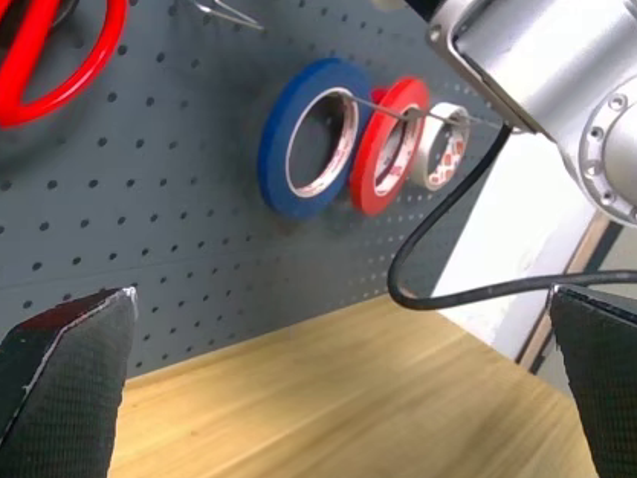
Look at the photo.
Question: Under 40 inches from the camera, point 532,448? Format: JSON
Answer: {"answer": true}

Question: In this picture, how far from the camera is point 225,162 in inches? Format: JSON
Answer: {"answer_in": 14.9}

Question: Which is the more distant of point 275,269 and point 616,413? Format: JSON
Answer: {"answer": "point 275,269"}

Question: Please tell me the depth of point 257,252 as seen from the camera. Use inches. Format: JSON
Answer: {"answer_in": 18.0}

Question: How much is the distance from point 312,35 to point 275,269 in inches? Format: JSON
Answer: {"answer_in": 7.7}

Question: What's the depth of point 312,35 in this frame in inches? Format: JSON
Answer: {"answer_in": 14.9}

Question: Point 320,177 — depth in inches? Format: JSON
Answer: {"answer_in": 18.3}

